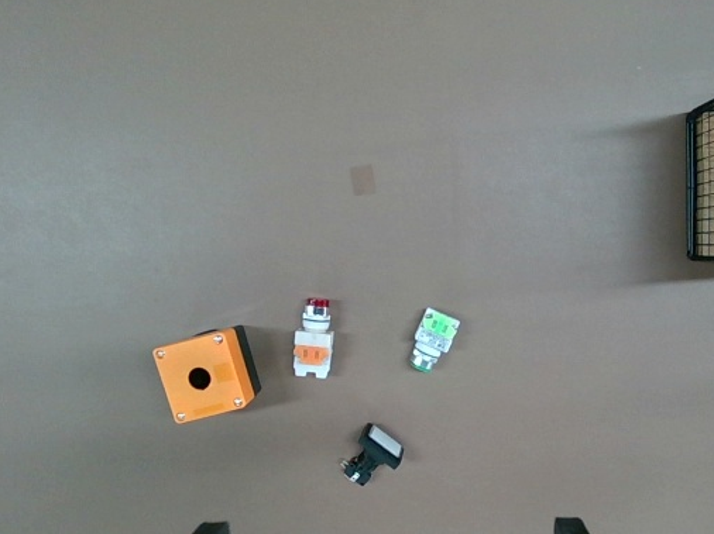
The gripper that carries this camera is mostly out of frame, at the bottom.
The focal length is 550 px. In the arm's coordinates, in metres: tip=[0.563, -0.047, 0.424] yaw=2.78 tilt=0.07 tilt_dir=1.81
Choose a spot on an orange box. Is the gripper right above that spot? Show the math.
Orange box: pixel (208, 372)
Spot straight below the gripper: (405, 326)
Error right in the image ≈ -0.191 m
Error up in the image ≈ -0.033 m
Image right, in the arm's axes = (cos(yaw), sin(yaw)) = (cos(2.78), sin(2.78)) = (-0.935, 0.354)
Image up, in the arm's axes = (-sin(yaw), cos(yaw)) = (-0.354, -0.935)
Move = error right × image right + error up × image up = -0.191 × (-0.935, 0.354) + (-0.033) × (-0.354, -0.935) = (0.190, -0.037) m
Goal = tip + move = (0.563, -0.047) + (0.190, -0.037) = (0.753, -0.084) m
Distance to move = √(0.190² + (-0.037)²) = 0.194 m
Lined up (within 0.02 m)? 0.194 ≥ 0.02, so no
